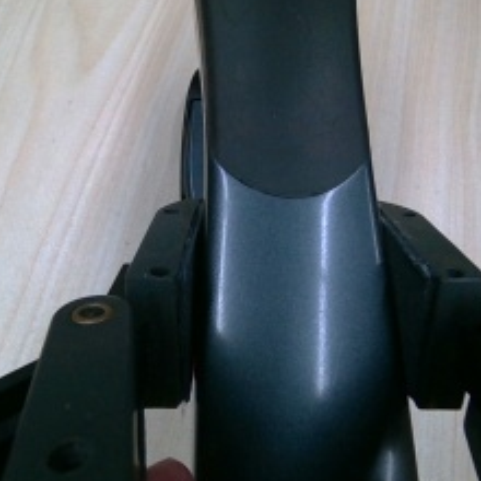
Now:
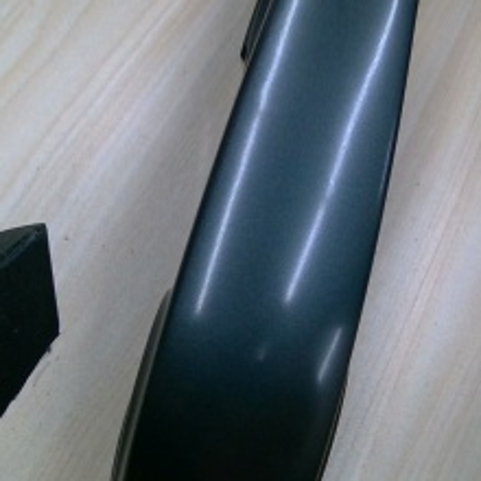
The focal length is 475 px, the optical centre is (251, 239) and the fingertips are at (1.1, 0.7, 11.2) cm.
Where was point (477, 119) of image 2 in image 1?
[452, 191]
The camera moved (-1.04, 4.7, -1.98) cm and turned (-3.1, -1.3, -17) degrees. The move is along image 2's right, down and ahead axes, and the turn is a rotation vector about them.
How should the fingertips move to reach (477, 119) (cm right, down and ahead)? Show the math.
In image 1: (452, 191)
Lens distortion: small
Without the rotation = (452, 191) rotated by (3.1, 1.3, 17) degrees = (475, 228)
Shift in y = 228 − 119 = 109 px
Pixels from centre = 228 − 239 = -11 px
Depth = (focal length × move down − pixels from centre × move ahead) / shift = (475 × 4.7 − (-11) × (-1.98)) / 109 = (2232.5 − 21.78) / 109 = 2210.72 / 109 = 20.3 cm
Right of the camera ≈ 9.8 cm
Down from the camera ≈ -5.2 cm
From the fingertips = (right, down, depth) − fingertips = (9.8, -5.2, 20.3) − (1.1, 0.7, 11.2) = (8.7, -5.9, 9.1) cm
Is that point where the fingertips would close? no
